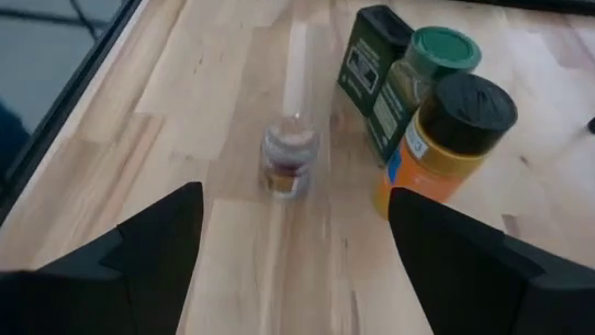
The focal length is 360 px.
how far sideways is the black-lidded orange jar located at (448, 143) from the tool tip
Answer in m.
0.090 right
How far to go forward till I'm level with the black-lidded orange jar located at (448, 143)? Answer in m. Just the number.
0.086
